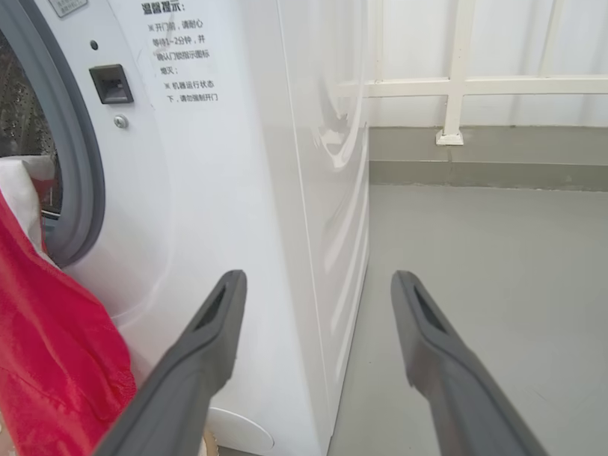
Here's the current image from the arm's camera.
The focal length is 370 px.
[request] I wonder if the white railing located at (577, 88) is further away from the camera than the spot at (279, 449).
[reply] yep
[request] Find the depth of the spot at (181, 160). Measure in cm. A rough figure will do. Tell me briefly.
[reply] The spot at (181, 160) has a depth from the camera of 23 cm.
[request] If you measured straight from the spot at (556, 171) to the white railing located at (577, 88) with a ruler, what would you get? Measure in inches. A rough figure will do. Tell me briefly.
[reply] The distance from the spot at (556, 171) to the white railing located at (577, 88) is 10 in.
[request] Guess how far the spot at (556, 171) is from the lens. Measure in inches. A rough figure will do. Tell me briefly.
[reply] Seen from the camera, the spot at (556, 171) lies at a depth of 38 in.
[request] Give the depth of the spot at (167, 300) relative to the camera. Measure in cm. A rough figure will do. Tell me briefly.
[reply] The distance from the camera to the spot at (167, 300) is 32 cm.
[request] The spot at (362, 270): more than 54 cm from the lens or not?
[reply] yep
